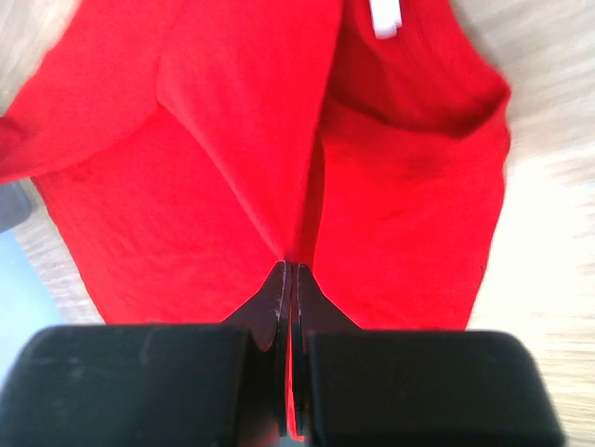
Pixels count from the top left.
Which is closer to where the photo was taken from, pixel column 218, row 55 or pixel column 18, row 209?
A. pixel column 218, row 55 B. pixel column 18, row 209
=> A. pixel column 218, row 55
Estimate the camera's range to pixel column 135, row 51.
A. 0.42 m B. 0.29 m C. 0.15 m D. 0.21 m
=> B. 0.29 m
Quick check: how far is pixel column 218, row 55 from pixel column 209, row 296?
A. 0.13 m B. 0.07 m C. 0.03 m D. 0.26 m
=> D. 0.26 m
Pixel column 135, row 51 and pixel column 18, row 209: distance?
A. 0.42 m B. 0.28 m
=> A. 0.42 m
